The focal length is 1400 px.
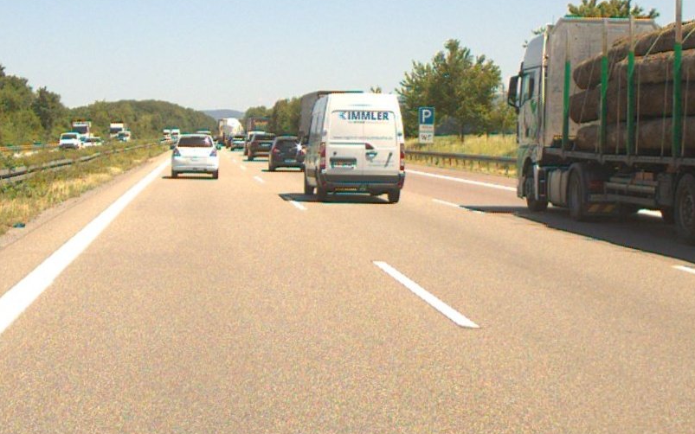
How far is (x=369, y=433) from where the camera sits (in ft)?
24.4

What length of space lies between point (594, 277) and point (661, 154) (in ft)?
24.4

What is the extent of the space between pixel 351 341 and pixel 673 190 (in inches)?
511

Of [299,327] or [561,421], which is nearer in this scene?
[561,421]

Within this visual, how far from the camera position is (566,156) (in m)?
29.4

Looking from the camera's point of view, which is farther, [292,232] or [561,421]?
[292,232]

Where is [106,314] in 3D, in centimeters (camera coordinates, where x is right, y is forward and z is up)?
(-207, 1195, -80)

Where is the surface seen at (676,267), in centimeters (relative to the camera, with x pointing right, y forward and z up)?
(401, 1759, -58)

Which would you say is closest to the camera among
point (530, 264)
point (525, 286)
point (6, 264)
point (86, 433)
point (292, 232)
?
point (86, 433)

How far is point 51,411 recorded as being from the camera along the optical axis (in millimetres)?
7693

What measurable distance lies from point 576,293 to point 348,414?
704 cm

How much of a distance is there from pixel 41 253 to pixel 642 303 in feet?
25.9

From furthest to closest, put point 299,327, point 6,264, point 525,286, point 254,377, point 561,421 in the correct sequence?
point 6,264, point 525,286, point 299,327, point 254,377, point 561,421

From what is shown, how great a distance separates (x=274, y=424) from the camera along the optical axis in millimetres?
7590

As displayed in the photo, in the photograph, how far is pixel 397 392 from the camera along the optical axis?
8.52 m

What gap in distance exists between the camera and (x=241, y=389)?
8.60 m

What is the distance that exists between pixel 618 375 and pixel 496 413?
1673mm

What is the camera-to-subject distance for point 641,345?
1089 centimetres

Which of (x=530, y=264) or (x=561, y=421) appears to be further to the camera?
(x=530, y=264)

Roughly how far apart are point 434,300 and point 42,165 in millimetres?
23852

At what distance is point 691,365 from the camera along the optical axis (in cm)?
991

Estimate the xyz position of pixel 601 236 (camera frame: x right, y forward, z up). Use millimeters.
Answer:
(4110, 23150, -283)

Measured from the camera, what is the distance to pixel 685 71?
22096mm
